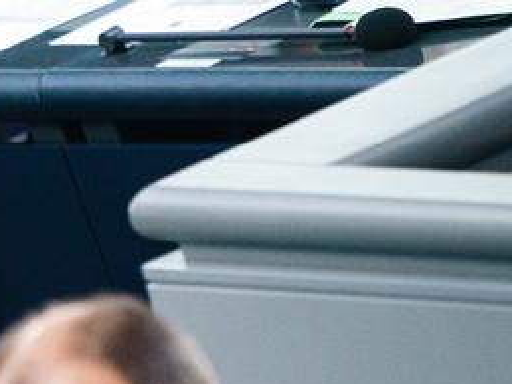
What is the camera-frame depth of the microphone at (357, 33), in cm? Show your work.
Opposite edges: (100, 49), (416, 26)
Actual span across the view ≈ 30.6 cm
Apparent span = √((416 - 100)² + (49 - 26)²) = 317 px
Focal length ≈ 8230 px
Depth = focal length · actual span / apparent span = 8230 · 30.6 / 317 = 794.4 cm
